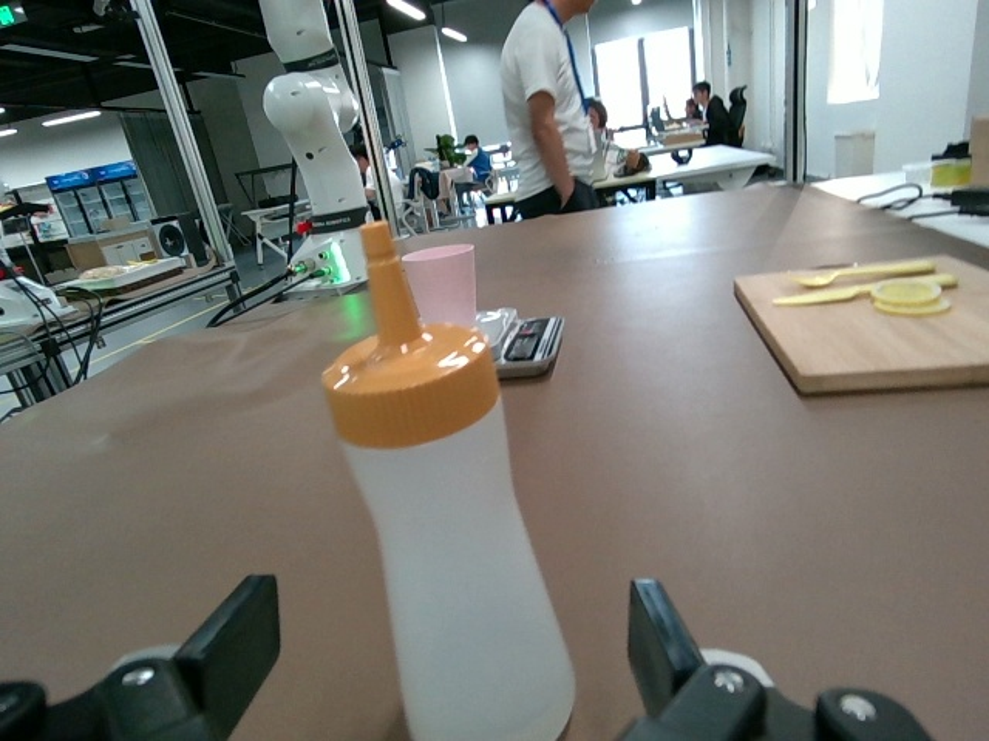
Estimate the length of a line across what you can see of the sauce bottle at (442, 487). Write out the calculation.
True size ≈ 4.7 cm
Edge pixels: (367, 506), (511, 470)
Size in pixels = √((511 - 367)² + (506 - 470)²) = 148 px
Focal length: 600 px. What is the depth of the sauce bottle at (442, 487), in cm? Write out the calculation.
Distance from the camera = focal length · true size / size in pixels = 600 · 4.7 / 148 = 19.1 cm
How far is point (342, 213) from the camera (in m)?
1.160
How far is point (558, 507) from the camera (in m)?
0.373
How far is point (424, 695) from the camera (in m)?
0.210
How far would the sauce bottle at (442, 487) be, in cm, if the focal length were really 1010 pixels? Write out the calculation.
Distance from the camera = focal length · true size / size in pixels = 1010 · 4.7 / 148 = 32.1 cm
